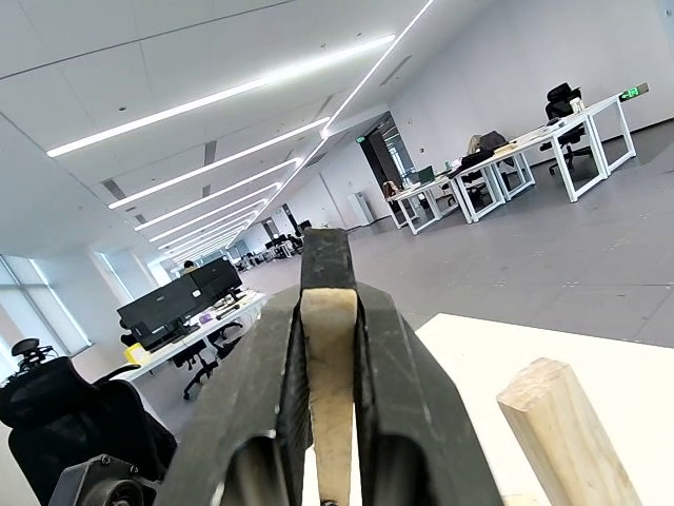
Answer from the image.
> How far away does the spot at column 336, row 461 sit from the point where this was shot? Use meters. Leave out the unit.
0.107
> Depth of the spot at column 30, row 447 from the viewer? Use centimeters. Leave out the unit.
102.0
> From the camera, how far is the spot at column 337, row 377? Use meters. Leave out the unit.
0.087
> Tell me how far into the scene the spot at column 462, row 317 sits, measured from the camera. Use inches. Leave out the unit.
28.3
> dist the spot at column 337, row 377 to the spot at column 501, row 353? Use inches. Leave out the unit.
21.9
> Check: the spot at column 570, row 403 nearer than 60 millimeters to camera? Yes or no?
No
